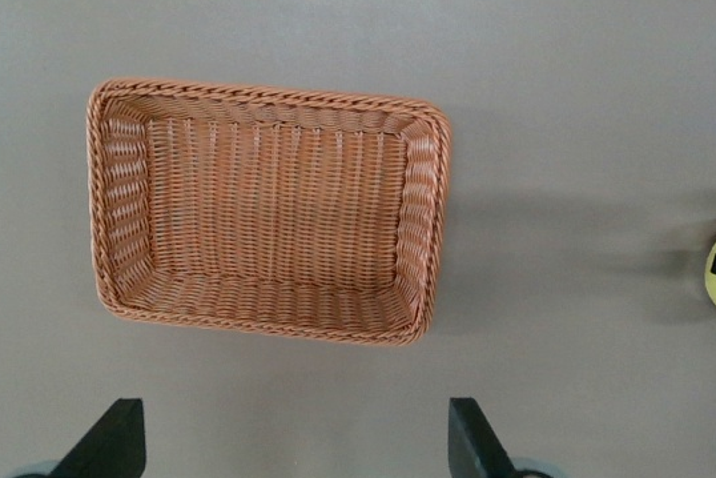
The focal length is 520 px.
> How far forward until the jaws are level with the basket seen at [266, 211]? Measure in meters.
about 0.394 meters
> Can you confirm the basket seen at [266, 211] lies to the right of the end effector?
no
